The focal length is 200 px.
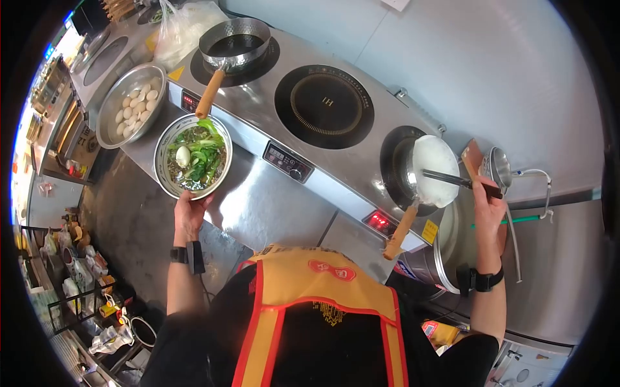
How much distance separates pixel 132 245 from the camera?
1033mm

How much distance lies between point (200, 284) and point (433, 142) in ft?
2.20

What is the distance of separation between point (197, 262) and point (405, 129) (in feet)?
2.20

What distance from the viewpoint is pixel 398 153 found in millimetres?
546

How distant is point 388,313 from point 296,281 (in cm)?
13.7

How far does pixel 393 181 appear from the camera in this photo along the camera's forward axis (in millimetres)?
537

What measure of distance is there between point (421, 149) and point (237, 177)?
0.52m

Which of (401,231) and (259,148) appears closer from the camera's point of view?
(401,231)

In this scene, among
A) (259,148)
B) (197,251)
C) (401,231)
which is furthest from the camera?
(259,148)

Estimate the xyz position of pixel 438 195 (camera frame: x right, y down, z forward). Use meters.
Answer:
(0.319, 0.002, 0.443)

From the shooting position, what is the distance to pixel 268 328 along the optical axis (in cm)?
18.4

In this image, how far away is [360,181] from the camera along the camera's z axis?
0.50 metres

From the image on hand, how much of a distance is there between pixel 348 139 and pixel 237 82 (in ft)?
1.20

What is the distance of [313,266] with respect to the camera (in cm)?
30.1

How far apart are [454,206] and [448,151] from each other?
0.87 meters

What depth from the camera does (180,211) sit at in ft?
1.26

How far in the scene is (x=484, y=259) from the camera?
0.788ft

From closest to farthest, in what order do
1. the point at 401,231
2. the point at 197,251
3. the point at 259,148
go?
1. the point at 197,251
2. the point at 401,231
3. the point at 259,148

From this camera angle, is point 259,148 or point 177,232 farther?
point 259,148

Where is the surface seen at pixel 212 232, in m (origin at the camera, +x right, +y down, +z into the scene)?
(-0.692, 0.260, 1.209)

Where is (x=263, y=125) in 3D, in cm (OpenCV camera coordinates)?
(-13.0, -17.5, 47.1)

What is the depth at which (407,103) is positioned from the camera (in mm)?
718
